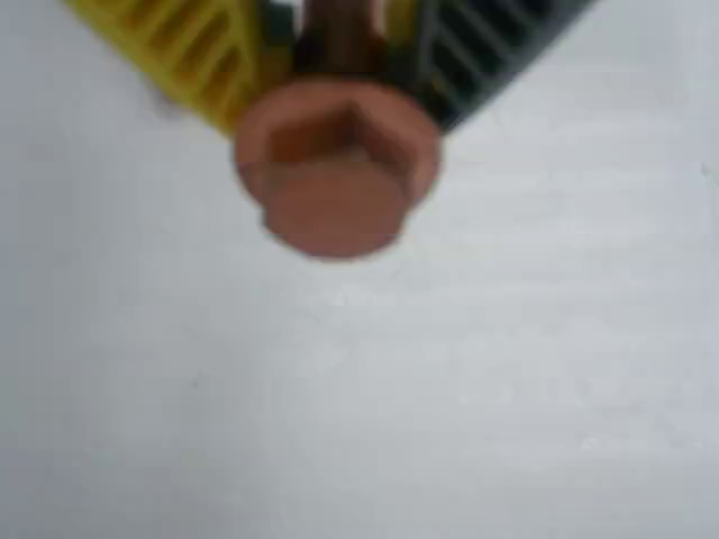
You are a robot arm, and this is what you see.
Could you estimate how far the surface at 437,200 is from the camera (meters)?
That's 0.257 m.
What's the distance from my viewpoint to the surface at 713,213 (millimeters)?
233 mm or so.
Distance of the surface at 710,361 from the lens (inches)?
Roughly 9.0 in from the viewpoint.
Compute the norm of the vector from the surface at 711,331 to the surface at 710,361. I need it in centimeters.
Best guess: 1.3 cm.
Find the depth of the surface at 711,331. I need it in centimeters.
Its depth is about 23.0 cm.
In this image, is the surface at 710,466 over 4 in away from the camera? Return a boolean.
True
